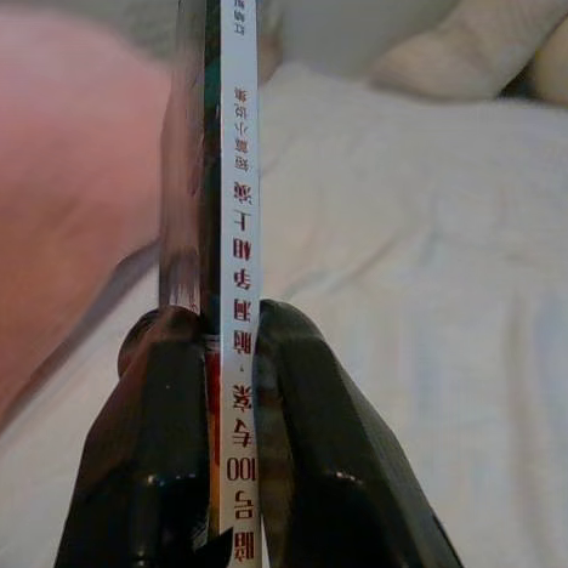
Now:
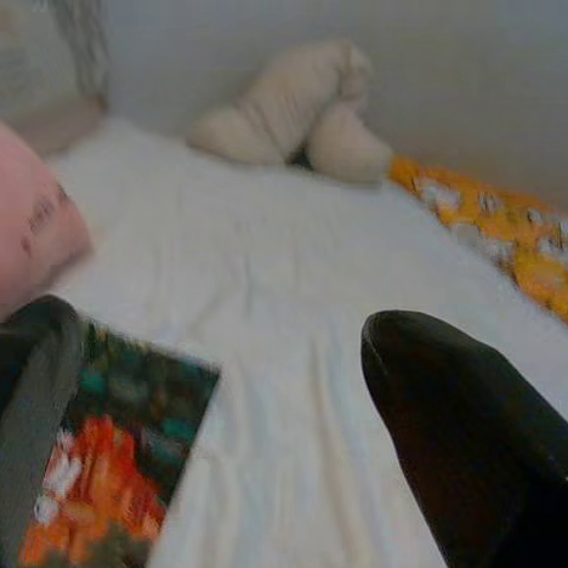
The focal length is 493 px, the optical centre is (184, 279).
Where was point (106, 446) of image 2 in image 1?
hidden
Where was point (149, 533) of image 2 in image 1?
hidden
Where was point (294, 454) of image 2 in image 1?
[474, 433]
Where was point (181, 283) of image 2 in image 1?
[347, 228]
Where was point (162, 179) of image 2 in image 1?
[338, 121]
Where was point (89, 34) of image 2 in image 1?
out of view
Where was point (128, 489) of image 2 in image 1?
hidden
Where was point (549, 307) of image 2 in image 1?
out of view
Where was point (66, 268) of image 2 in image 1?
hidden
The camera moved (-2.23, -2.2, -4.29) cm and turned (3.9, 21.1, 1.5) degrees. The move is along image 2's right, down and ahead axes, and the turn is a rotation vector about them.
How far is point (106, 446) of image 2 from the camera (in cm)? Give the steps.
Same point in image 1: hidden, so can't triangulate
Depth by eye ≈ 30.9 cm
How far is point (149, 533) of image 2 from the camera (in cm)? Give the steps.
Same point in image 1: hidden, so can't triangulate
Depth by eye ≈ 26.9 cm
